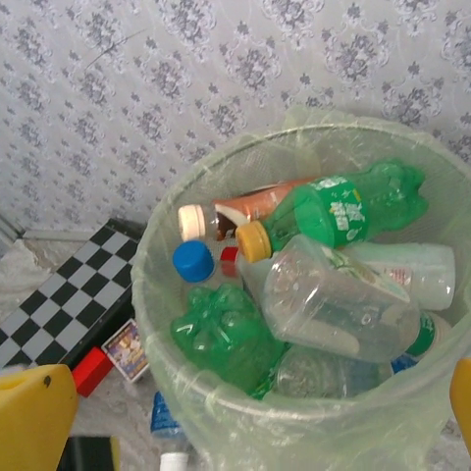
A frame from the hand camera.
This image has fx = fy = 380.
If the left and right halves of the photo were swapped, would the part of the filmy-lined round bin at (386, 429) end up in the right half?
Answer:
no
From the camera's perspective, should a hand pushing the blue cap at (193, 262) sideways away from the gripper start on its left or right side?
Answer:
right
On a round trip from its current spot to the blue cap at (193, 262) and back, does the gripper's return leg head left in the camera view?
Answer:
no
